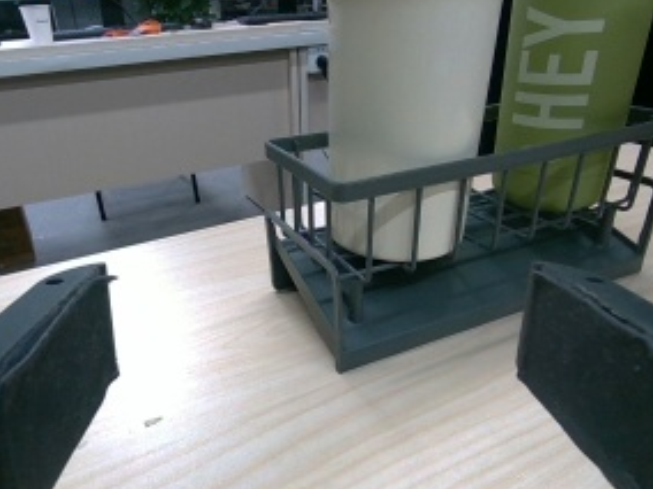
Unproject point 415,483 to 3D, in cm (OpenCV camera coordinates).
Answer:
(3.5, 9.7, 20.5)

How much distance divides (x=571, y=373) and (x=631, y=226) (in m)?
0.400

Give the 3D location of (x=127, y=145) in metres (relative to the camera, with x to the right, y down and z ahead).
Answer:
(-0.579, -0.287, 1.401)

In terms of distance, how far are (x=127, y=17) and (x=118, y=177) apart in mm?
660

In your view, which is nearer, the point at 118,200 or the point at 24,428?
the point at 24,428

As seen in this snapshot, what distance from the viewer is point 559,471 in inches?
8.33

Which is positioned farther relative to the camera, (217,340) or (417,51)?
(217,340)

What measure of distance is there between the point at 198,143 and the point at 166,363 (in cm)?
133.2

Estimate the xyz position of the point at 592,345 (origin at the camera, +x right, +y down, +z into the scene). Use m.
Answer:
(0.041, 0.016, 0.082)

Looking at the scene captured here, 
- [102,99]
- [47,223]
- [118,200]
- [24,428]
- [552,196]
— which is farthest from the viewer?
[118,200]

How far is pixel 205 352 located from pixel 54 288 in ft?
0.677

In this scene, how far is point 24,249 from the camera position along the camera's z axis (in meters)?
1.677

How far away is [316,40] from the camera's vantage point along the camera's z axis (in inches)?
61.04

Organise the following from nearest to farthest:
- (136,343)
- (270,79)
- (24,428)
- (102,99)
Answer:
(24,428) → (136,343) → (102,99) → (270,79)

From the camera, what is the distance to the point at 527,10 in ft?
0.942

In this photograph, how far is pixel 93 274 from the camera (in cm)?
8.8

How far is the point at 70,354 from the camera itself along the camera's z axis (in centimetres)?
7.6

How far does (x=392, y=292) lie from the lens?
294 mm

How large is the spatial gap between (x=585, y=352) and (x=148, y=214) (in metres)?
2.136

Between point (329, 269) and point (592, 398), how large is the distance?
174 mm

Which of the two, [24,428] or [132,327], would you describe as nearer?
[24,428]

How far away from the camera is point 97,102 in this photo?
131.2 cm

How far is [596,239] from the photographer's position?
0.351m
